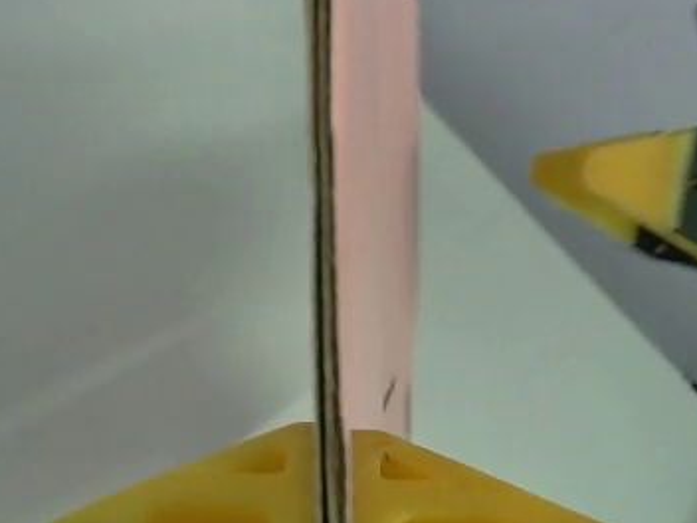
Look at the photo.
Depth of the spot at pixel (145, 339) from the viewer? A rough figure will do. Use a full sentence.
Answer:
The camera sees the spot at pixel (145, 339) at a depth of 405mm.
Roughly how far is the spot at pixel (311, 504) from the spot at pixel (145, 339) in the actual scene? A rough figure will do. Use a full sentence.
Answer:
A string stretched from the spot at pixel (311, 504) to the spot at pixel (145, 339) would measure 346mm.
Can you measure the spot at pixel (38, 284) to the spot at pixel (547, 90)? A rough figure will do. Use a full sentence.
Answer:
The estimated distance from the spot at pixel (547, 90) to the spot at pixel (38, 284) is 514mm.
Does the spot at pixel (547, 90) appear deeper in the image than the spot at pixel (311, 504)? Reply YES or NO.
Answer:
YES
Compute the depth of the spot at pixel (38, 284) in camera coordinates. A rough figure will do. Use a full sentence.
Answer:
The picture puts the spot at pixel (38, 284) at a depth of 388mm.
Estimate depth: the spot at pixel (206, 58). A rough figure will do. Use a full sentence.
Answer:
From where the picture was taken, the spot at pixel (206, 58) is about 582mm away.
